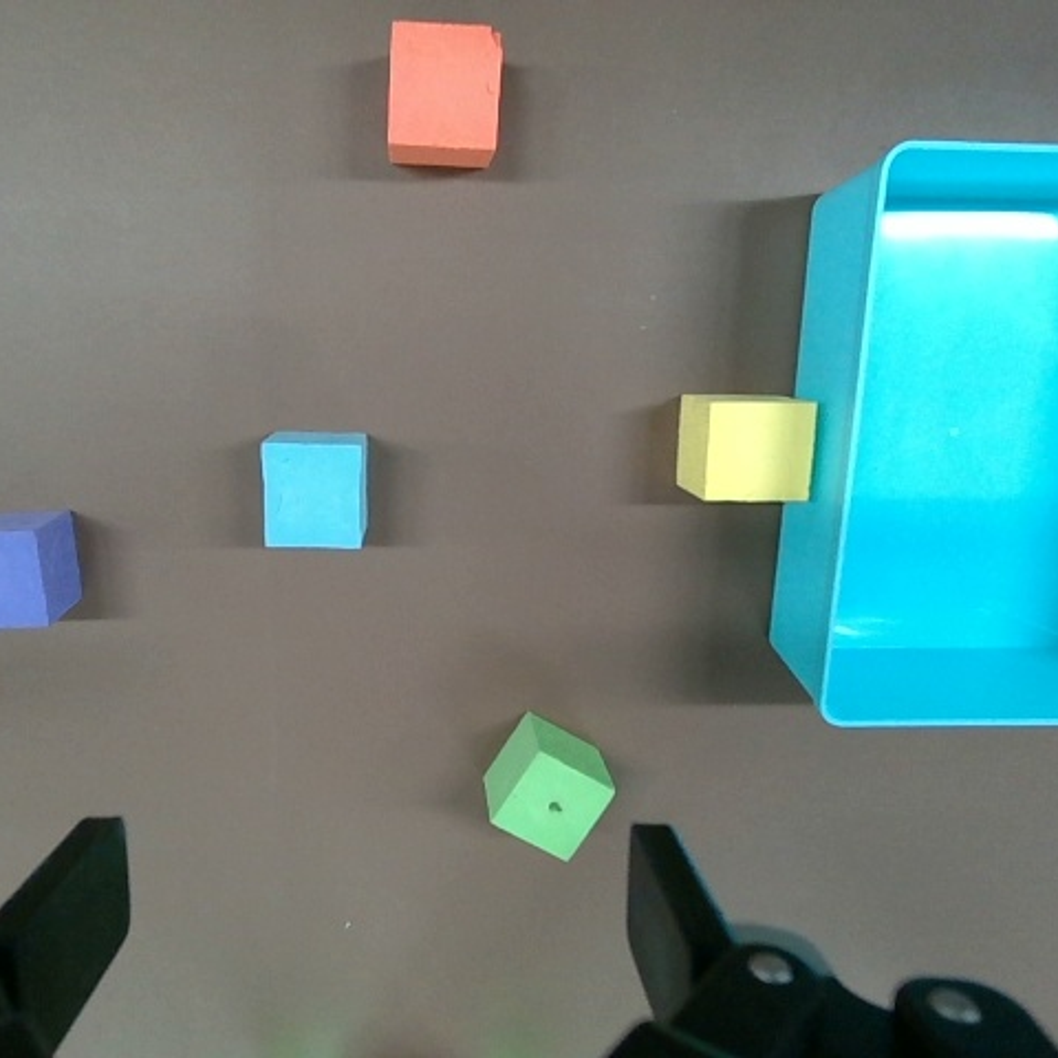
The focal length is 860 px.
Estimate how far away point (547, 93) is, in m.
0.511
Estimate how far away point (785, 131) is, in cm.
51.9
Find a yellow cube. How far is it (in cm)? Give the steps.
Pixel: (741, 446)
Edges: (680, 446), (812, 453)
Span in the image = √((812 − 680)² + (453 − 446)²) = 132 px
Real span ≈ 7.8 cm
Distance from the camera = focal length × real span / span in the image = 860 × 7.8 / 132 = 50.8 cm
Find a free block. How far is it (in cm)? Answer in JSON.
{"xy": [7, 567], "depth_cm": 50.8}
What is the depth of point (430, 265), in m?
0.532
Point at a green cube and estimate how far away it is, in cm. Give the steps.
Pixel: (547, 783)
Edges: (496, 760), (601, 816)
Span in the image = √((601 − 496)² + (816 − 760)²) = 119 px
Real span ≈ 7.9 cm
Distance from the camera = focal length × real span / span in the image = 860 × 7.9 / 119 = 57.1 cm
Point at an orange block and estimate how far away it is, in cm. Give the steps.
Pixel: (444, 82)
Edges: (391, 93), (499, 97)
Span in the image = √((499 − 391)² + (97 − 93)²) = 108 px
Real span ≈ 5.8 cm
Distance from the camera = focal length × real span / span in the image = 860 × 5.8 / 108 = 46.2 cm
